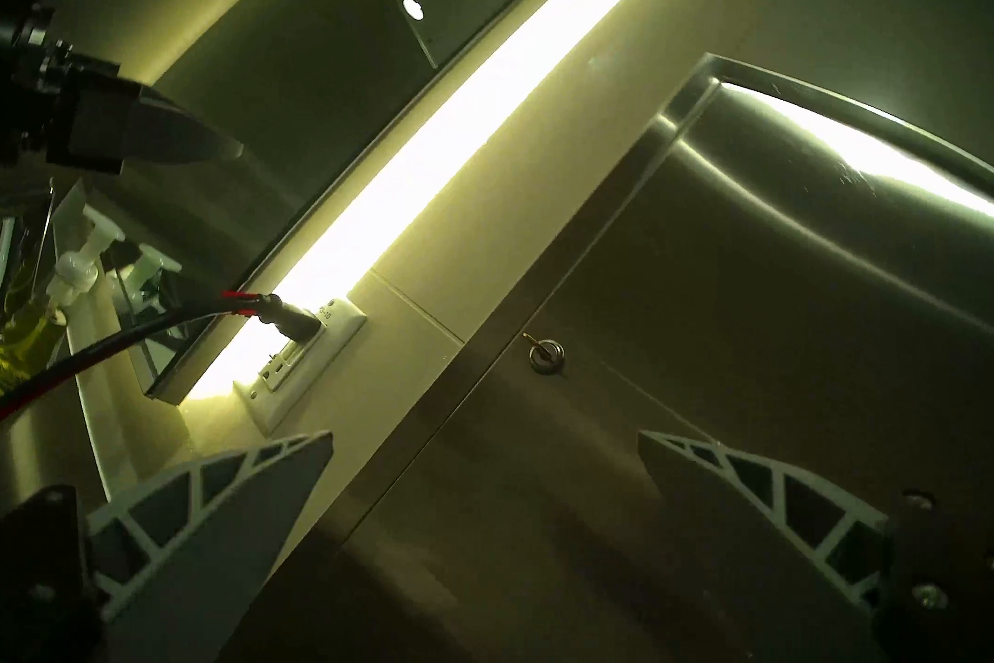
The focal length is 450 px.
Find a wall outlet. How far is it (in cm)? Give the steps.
Pixel: (290, 372)
Edges: (249, 412), (346, 298)
Span in pixels = √((346 - 249)² + (412 - 298)²) = 150 px
Physical span ≈ 11.9 cm
Depth = focal length × physical span / span in pixels = 450 × 11.9 / 150 = 35.7 cm
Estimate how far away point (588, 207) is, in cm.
31.7
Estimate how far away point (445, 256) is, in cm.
34.9
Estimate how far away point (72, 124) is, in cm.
14.6
